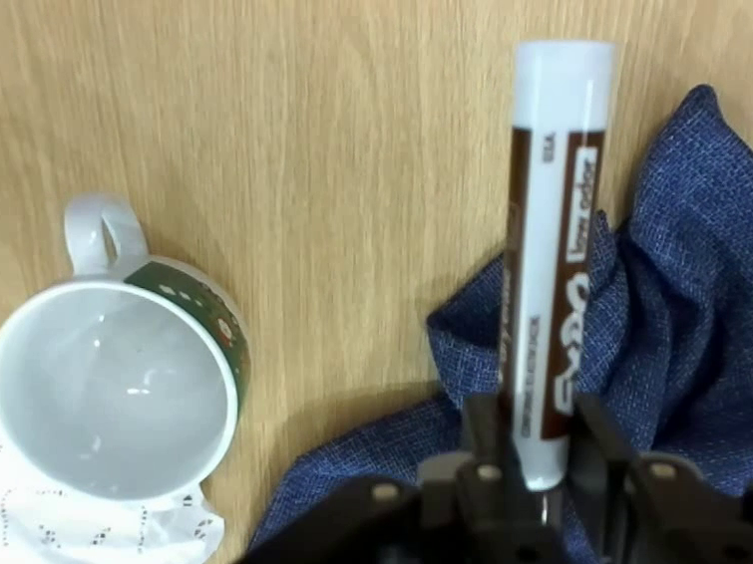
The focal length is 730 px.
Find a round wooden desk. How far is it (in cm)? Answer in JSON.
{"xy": [322, 131], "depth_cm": 38.7}
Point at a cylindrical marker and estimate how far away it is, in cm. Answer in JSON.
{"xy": [556, 262], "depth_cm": 14.2}
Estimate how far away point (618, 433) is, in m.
0.15
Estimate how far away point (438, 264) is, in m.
0.42
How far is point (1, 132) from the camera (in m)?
0.39
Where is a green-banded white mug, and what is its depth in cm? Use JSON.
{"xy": [115, 379], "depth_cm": 42.7}
